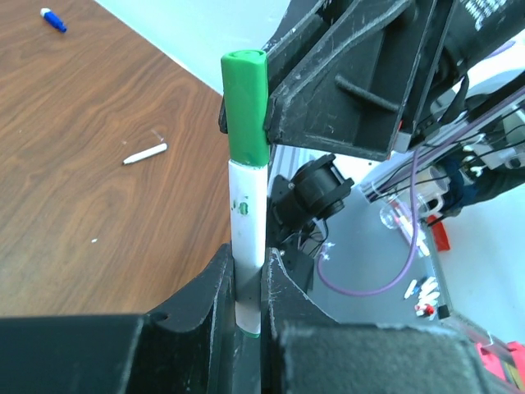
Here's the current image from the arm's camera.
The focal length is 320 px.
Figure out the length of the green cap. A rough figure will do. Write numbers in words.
three centimetres
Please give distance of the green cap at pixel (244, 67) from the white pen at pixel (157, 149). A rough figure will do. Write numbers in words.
forty-four centimetres
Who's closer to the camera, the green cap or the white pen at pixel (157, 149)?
the green cap
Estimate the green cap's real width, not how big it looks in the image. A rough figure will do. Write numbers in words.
one centimetre
